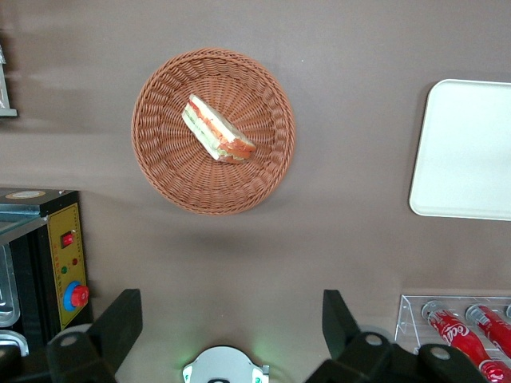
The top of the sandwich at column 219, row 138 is 13 cm above the table.
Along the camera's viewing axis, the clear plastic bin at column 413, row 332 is 71 cm out.
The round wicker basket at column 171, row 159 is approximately 29 cm in width.
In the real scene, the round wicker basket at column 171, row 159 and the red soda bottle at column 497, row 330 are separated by 74 cm, point to point.
